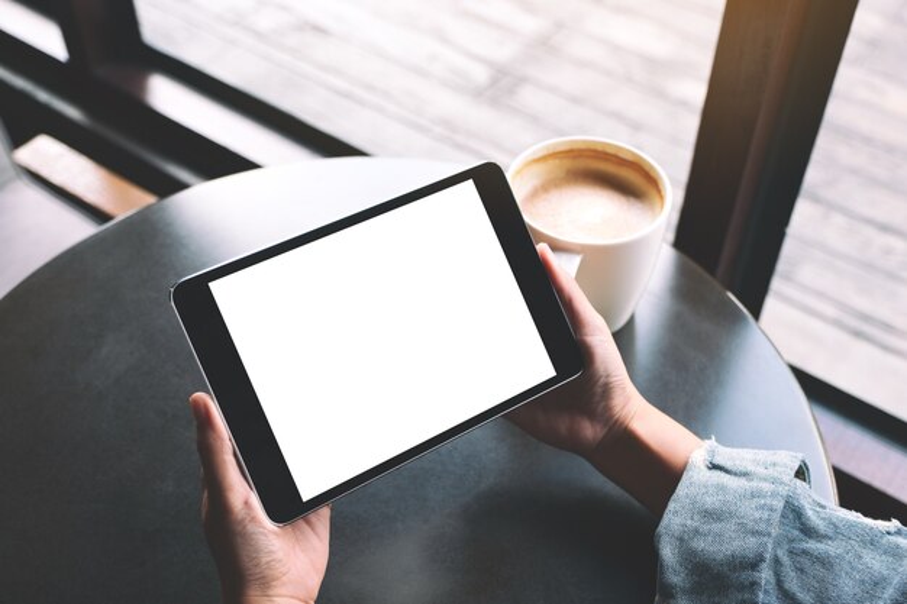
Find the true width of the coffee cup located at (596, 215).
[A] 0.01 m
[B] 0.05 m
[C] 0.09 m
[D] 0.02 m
C
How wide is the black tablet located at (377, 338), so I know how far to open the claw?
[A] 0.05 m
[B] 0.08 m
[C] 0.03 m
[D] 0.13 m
D
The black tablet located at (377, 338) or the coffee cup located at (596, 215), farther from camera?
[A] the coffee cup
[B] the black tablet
A
